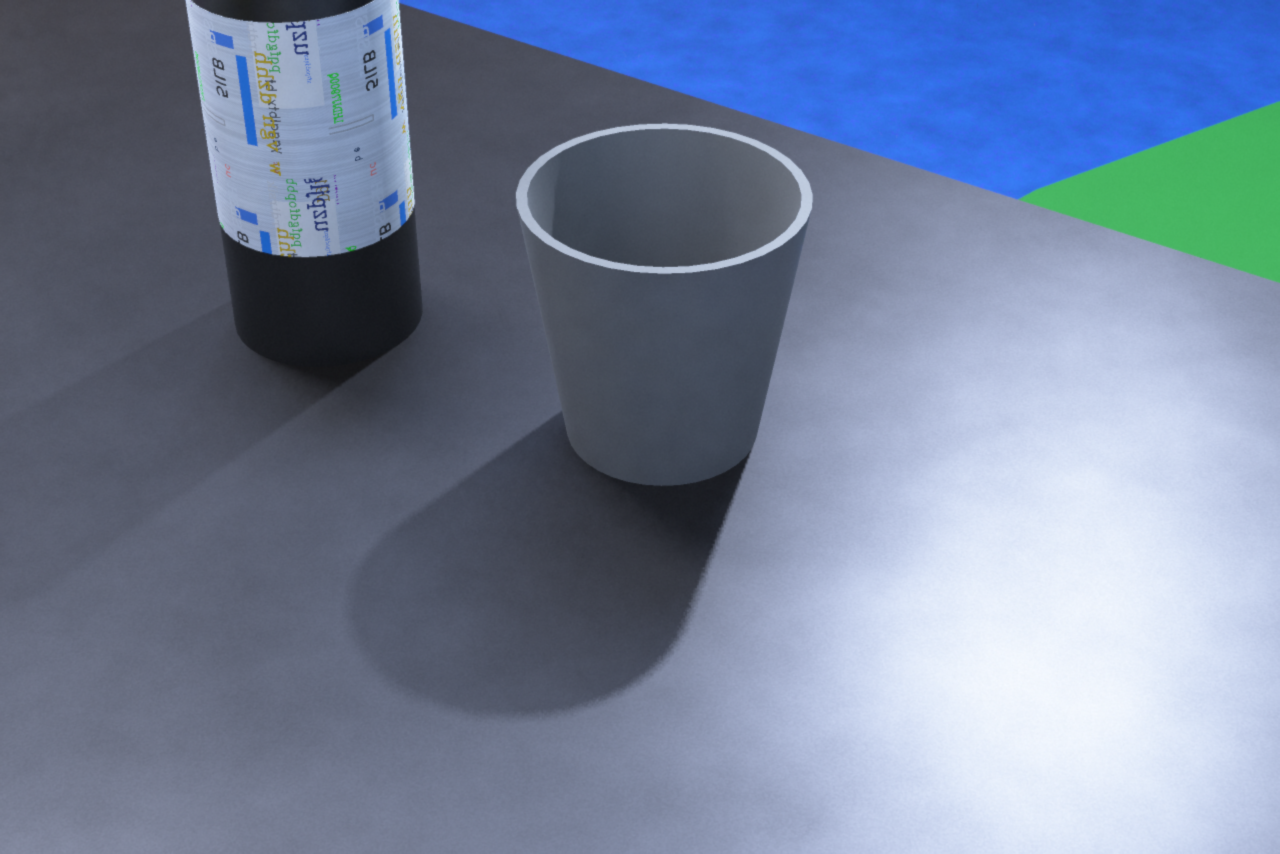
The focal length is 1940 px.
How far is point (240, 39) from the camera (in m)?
0.535
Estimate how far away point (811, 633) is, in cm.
50.3
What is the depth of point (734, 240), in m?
0.565
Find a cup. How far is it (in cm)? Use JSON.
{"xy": [663, 332], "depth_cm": 51.0}
